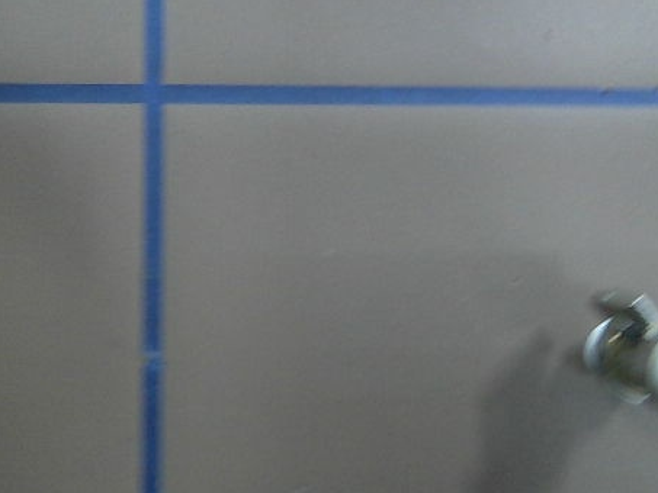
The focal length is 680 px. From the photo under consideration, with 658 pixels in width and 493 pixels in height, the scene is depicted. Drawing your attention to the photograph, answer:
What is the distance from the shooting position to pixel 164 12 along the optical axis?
356 millimetres

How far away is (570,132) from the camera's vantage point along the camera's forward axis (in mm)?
357

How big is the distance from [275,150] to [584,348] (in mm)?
195

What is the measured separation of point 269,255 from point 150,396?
0.095 metres

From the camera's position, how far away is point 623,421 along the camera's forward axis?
352 mm

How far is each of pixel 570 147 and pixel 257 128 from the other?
0.541ft

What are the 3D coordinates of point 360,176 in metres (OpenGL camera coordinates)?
(0.017, 0.037, -0.355)

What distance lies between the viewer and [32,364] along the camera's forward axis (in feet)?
1.146

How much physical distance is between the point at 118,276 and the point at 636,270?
27.3 centimetres

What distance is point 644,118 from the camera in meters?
0.357

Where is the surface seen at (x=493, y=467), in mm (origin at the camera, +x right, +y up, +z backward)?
(87, -118, -350)

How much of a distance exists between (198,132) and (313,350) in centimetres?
12.7

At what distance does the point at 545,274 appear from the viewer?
1.162 ft

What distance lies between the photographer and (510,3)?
0.358m

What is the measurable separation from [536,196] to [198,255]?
0.591ft

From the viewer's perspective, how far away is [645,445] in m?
0.352

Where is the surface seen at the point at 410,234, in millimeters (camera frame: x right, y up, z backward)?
(43, 6, -354)

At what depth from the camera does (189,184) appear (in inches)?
13.92
